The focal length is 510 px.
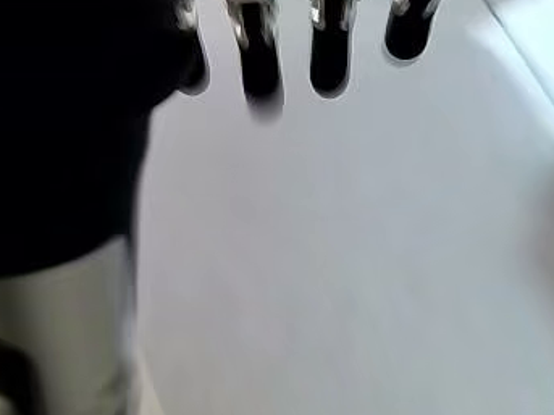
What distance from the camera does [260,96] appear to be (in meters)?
0.192

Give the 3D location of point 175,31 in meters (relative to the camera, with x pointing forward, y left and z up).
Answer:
(0.064, 0.013, 0.022)

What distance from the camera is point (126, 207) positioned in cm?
7.2

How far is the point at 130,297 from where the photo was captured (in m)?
0.089

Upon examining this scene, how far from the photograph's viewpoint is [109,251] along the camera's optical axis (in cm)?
7.0

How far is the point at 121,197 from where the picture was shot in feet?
0.227

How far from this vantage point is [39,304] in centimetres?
6.7

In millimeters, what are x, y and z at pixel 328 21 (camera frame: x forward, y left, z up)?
(170, -17, 63)

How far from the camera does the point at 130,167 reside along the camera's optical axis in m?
0.070

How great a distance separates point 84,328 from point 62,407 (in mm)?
32

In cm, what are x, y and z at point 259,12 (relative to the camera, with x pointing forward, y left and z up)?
(16.0, 0.6, 6.2)

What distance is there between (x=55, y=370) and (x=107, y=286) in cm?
2.7

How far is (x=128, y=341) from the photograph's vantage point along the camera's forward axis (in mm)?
95

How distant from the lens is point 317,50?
178 mm
